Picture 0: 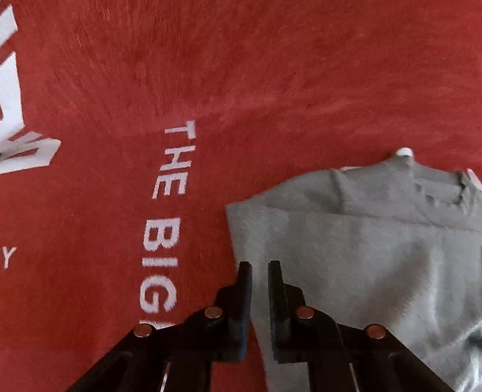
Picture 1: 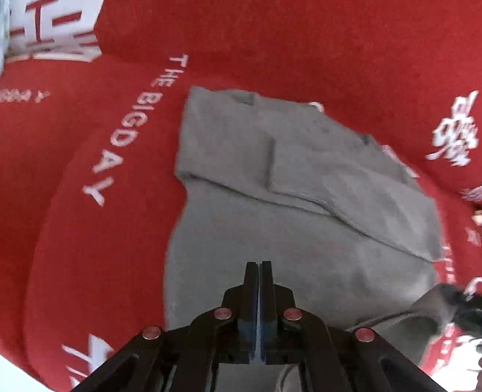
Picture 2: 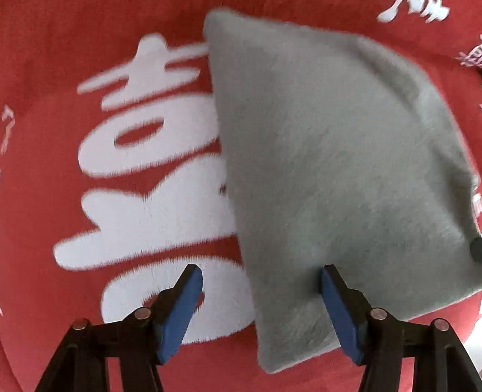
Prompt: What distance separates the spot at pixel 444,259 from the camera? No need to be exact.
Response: 4 inches

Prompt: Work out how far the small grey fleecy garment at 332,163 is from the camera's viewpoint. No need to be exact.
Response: 5 inches

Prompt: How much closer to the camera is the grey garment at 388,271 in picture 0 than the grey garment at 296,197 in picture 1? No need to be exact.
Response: 4 inches

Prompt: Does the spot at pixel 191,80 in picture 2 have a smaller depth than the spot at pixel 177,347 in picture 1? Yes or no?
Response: No

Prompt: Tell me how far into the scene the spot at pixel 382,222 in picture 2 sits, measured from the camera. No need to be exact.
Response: 5 inches

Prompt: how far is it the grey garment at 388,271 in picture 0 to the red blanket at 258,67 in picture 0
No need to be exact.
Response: 7 inches

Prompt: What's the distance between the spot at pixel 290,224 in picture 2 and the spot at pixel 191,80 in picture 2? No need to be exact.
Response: 6 inches

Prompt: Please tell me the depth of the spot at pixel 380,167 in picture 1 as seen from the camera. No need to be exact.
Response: 13 inches

